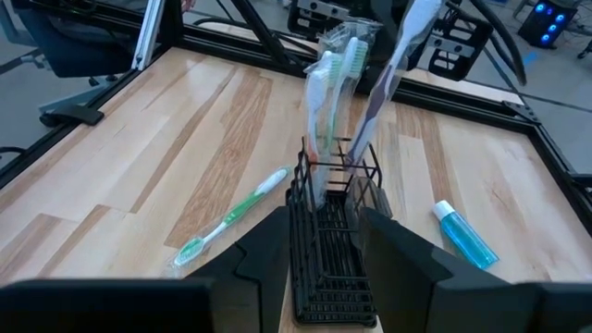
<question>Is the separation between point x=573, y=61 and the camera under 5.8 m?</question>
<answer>yes</answer>
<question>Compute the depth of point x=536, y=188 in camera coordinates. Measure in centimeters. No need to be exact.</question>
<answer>Roughly 47 cm from the viewpoint.</answer>
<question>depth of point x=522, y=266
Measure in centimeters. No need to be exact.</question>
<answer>The depth is 36 cm.</answer>
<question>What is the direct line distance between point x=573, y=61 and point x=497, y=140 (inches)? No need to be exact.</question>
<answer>The distance is about 191 in.</answer>
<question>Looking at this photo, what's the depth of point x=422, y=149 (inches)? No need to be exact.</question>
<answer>Estimated at 20 in.</answer>
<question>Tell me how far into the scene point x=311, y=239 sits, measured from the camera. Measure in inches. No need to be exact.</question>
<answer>That's 12 in.</answer>
